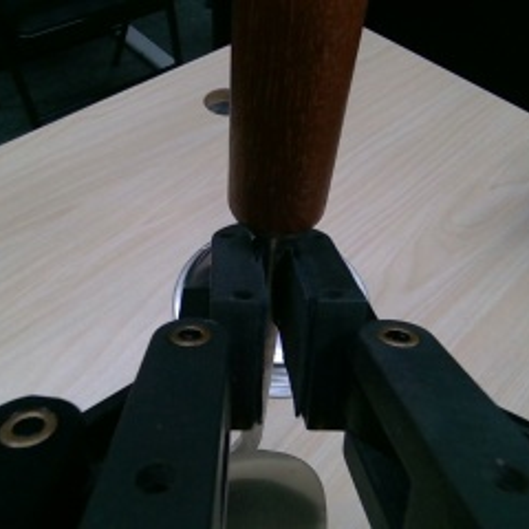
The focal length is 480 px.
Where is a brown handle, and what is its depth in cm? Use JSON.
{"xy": [296, 36], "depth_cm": 7.1}
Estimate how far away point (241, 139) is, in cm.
8.7
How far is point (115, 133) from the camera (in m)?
0.475
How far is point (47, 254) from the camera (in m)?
0.384
